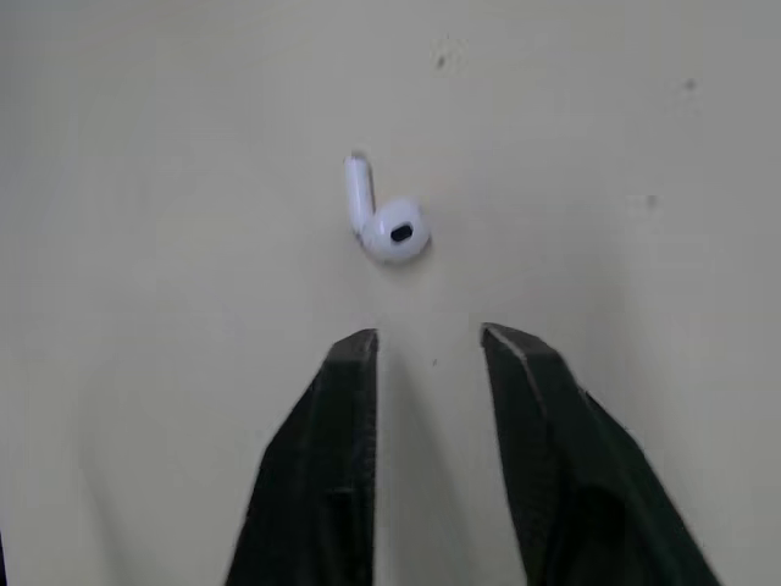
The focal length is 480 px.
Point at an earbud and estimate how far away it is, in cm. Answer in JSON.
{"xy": [388, 220], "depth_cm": 12.3}
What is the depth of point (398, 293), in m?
0.127
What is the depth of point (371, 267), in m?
0.128
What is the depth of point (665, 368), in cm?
12.5
